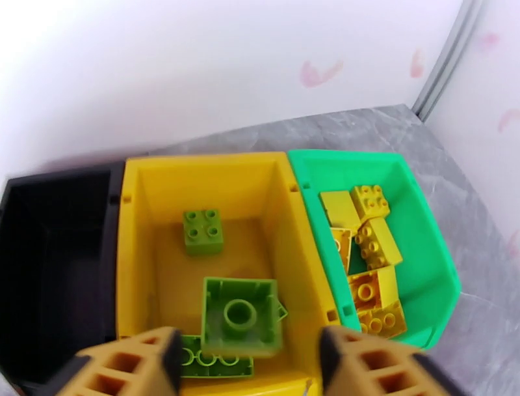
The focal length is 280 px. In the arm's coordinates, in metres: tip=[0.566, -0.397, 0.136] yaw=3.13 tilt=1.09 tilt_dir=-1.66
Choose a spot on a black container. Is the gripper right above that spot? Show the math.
Black container: pixel (51, 261)
Spot straight below the gripper: (234, 352)
Offset right in the image ~ -0.176 m
Offset up in the image ~ 0.058 m
Image right, in the arm's axes = (cos(yaw), sin(yaw)) = (cos(3.13), sin(3.13)) = (-1.000, 0.012)
Image up, in the arm's axes = (-sin(yaw), cos(yaw)) = (-0.012, -1.000)
Move = offset right * image right + offset up * image up = -0.176 * (-1.000, 0.012) + 0.058 * (-0.012, -1.000) = (0.175, -0.060) m
Target = tip + move = (0.566, -0.397) + (0.175, -0.060) = (0.741, -0.457) m
Length of the move = sqrt(0.175**2 + (-0.060)**2) = 0.185 m
Lined up (within 0.02 m)? 0.185 >= 0.02, so no
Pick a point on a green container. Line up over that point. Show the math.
Green container: pixel (428, 261)
Spot straight below the gripper: (234, 352)
Offset right in the image ~ 0.159 m
Offset up in the image ~ 0.057 m
Image right, in the arm's axes = (cos(yaw), sin(yaw)) = (cos(3.13), sin(3.13)) = (-1.000, 0.012)
Image up, in the arm's axes = (-sin(yaw), cos(yaw)) = (-0.012, -1.000)
Move = offset right * image right + offset up * image up = 0.159 * (-1.000, 0.012) + 0.057 * (-0.012, -1.000) = (-0.160, -0.055) m
Target = tip + move = (0.566, -0.397) + (-0.160, -0.055) = (0.406, -0.452) m
Length of the move = sqrt((-0.160)**2 + (-0.055)**2) = 0.169 m
Lined up already (within 0.02 m)? 0.169 >= 0.02, so no
